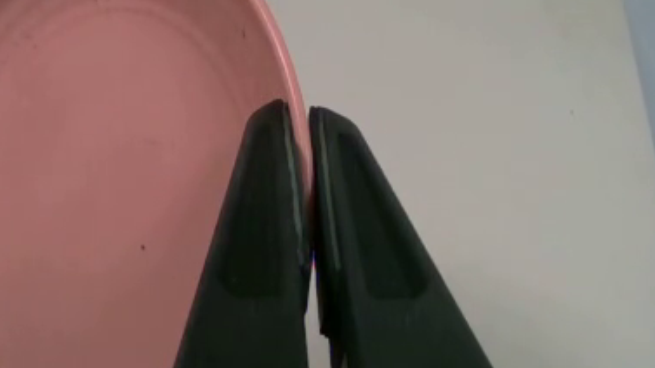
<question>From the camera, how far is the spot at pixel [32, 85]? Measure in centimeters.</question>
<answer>17.3</answer>
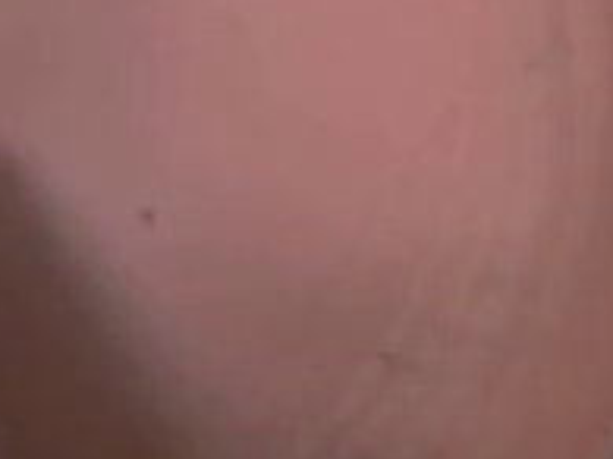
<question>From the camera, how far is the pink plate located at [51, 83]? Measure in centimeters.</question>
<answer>15.4</answer>
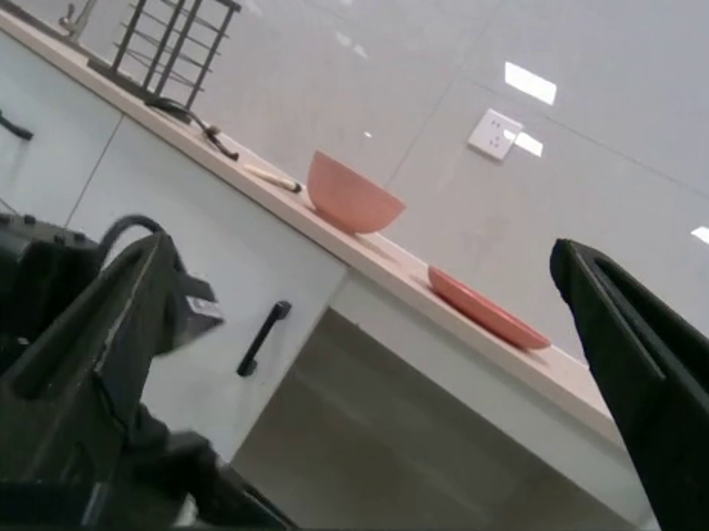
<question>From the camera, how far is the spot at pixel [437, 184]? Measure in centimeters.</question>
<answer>112.0</answer>
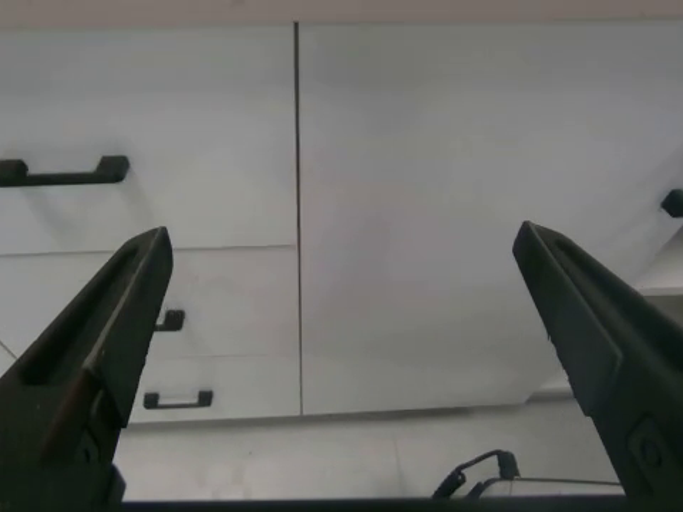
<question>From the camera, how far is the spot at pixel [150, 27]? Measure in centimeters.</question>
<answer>27.8</answer>
